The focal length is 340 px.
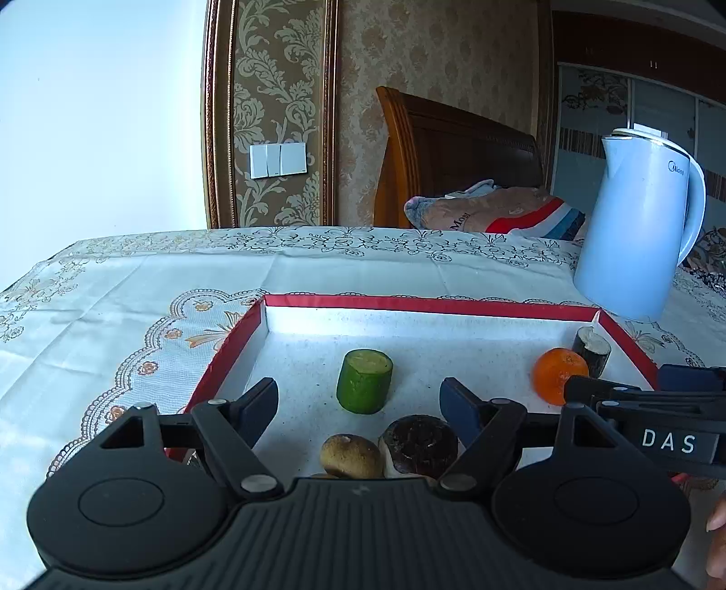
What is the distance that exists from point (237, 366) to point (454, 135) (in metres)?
1.42

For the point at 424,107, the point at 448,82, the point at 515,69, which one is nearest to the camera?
the point at 424,107

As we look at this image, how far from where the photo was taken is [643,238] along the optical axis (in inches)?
11.67

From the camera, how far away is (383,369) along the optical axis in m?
0.20

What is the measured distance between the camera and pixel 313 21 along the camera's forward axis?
0.72 metres

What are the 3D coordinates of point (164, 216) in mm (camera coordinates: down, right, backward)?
(-211, -479, -722)

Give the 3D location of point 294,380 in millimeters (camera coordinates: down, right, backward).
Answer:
(55, -45, -231)

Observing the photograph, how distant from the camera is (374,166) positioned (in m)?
1.17

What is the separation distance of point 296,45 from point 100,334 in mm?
877

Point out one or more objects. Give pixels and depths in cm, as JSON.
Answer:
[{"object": "brown mushroom", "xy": [352, 454], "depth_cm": 15.1}, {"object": "green cucumber chunk", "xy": [364, 381], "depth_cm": 19.7}, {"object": "dark mushroom", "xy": [419, 444], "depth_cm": 15.8}, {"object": "pale blue electric kettle", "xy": [635, 227], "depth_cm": 30.0}, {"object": "dark cut chunk", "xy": [591, 349], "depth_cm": 21.6}, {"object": "wooden headboard", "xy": [454, 149], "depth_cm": 131.8}]

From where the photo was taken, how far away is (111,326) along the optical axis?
10.76 inches

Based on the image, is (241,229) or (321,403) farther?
(241,229)

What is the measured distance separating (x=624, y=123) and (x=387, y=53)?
2954 millimetres

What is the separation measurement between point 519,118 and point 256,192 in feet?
6.88

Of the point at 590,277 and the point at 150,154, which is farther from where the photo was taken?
the point at 150,154

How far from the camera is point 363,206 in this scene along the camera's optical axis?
120.1 cm

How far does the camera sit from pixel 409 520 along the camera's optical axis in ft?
0.16

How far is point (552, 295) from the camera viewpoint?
37.3 centimetres
